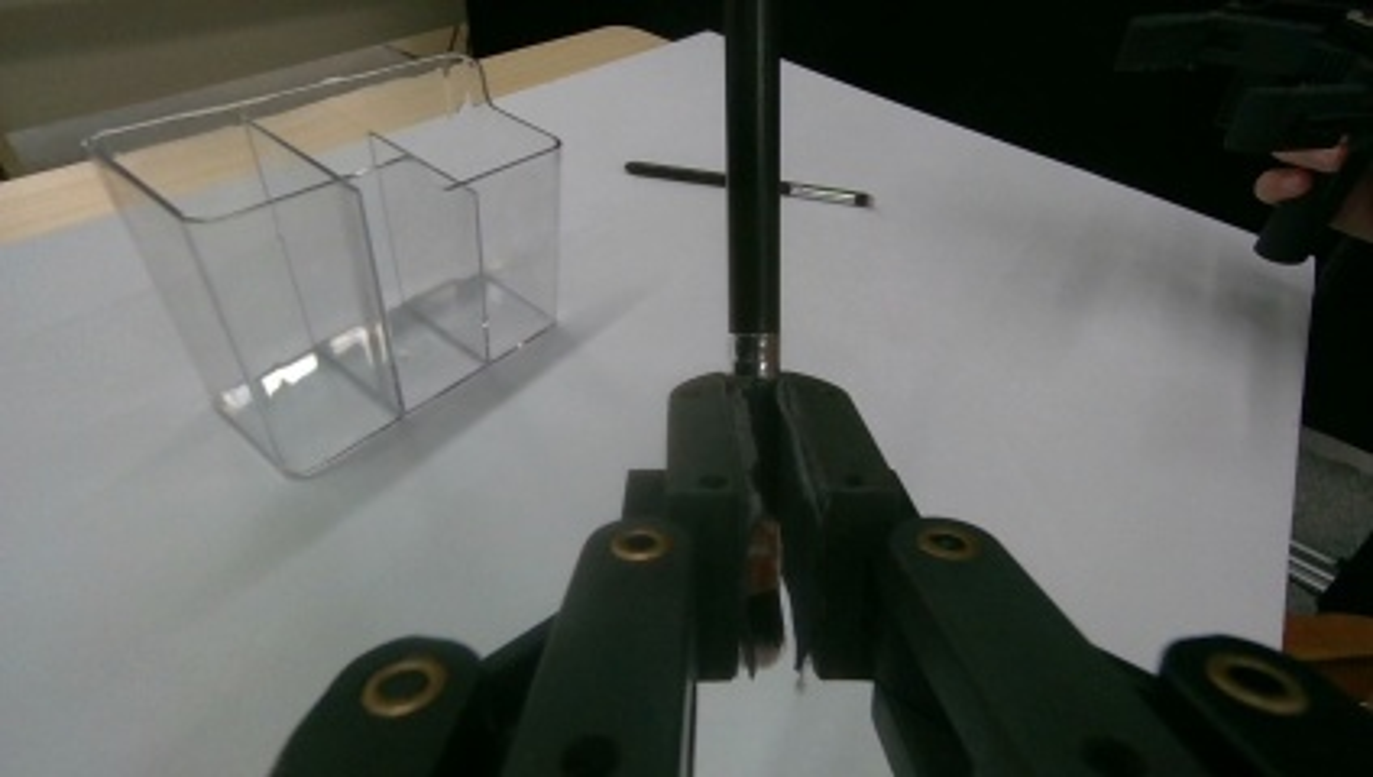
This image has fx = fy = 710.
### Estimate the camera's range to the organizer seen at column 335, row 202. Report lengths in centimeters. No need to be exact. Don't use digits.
nineteen centimetres

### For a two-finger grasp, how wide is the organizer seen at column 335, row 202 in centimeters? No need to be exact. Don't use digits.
fourteen centimetres

